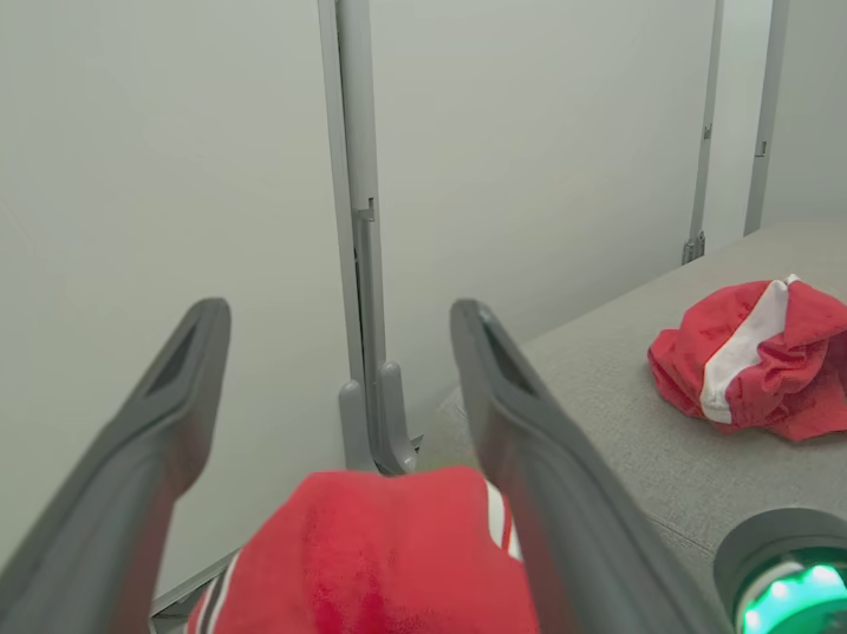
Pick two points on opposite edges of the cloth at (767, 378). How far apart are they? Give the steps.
True size ≈ 12.0 cm
Endpoints: (741, 428), (816, 291)
Size in the image = sqrt((816 - 741)^2 + (428 - 291)^2) = 156 px
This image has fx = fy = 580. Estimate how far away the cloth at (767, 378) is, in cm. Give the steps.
Distance = focal length * true size / size in the image = 580 * 12.0 / 156 = 44.6 cm
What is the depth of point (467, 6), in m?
0.83
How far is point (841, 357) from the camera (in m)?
0.46
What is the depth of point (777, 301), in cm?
46.1
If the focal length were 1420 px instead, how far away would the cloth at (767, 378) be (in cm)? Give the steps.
Distance = focal length * true size / size in the image = 1420 * 12.0 / 156 = 109.2 cm
